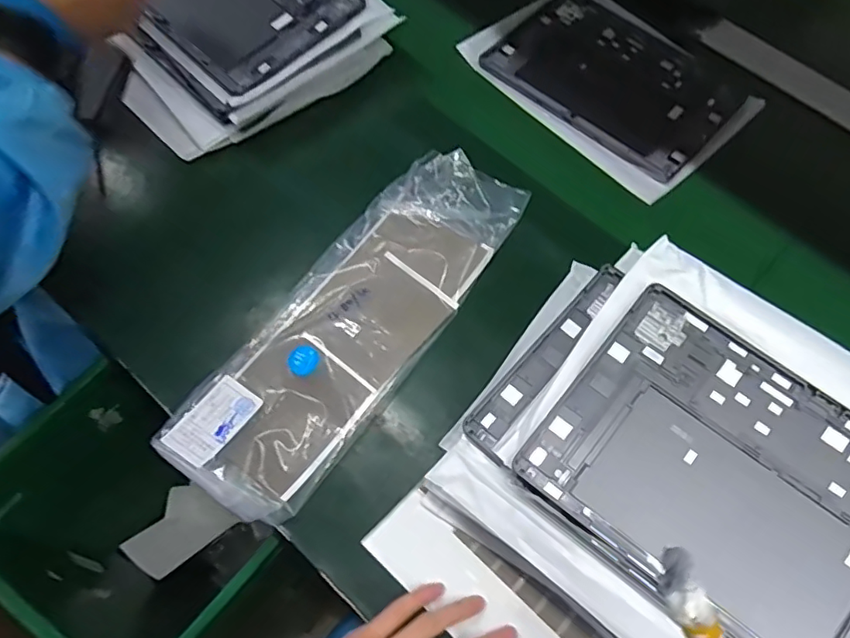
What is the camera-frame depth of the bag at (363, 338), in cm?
48.0
